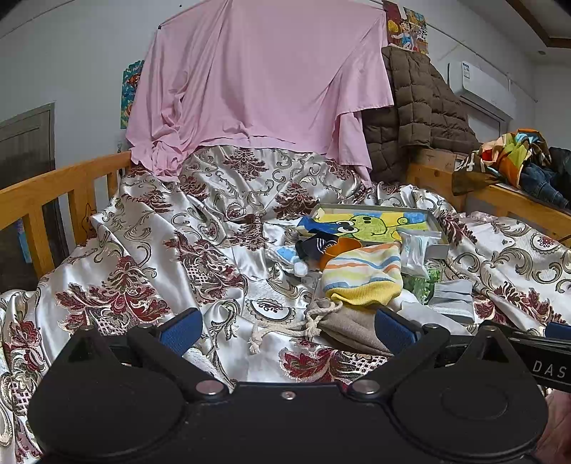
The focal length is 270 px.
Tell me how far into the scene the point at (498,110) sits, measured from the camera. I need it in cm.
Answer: 140.3
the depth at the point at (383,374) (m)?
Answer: 0.065
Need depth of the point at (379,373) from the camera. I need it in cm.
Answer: 6.6
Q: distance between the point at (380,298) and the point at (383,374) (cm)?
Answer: 25.6
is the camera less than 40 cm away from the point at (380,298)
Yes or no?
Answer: Yes.
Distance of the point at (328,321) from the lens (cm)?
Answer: 29.9
